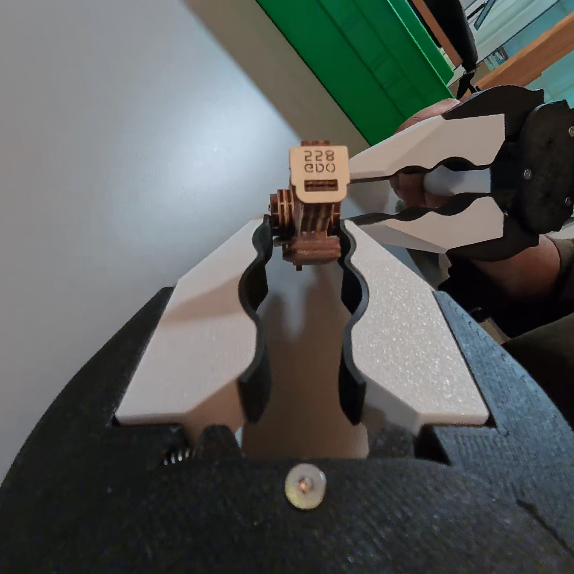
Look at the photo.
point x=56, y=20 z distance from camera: 16.7 centimetres
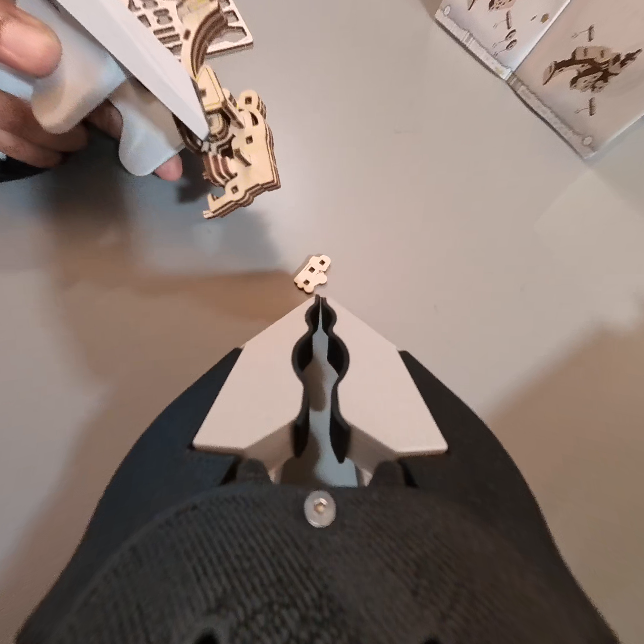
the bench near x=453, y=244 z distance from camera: 17.8 centimetres
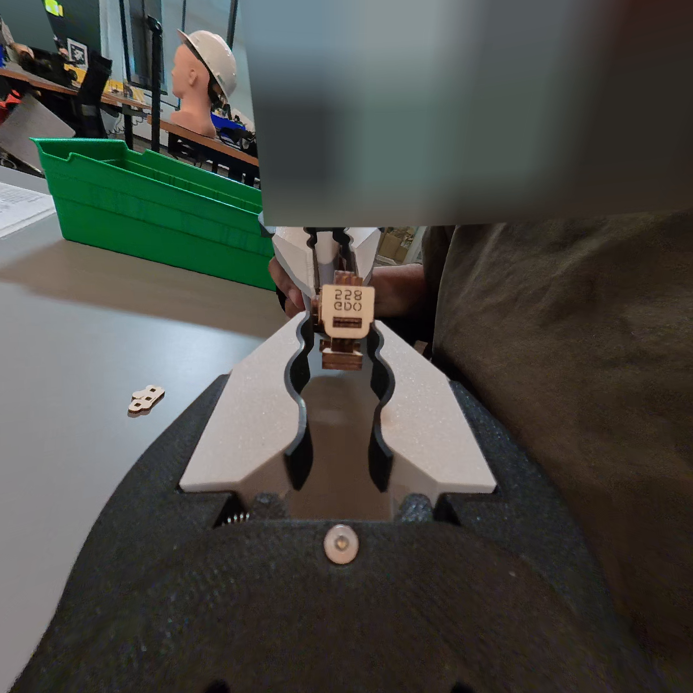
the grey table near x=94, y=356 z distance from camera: 22.6 centimetres
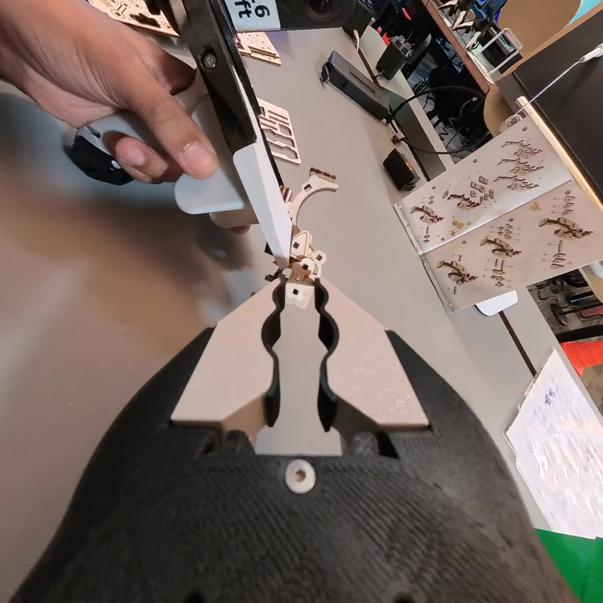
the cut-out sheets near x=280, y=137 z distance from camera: 30.3 centimetres
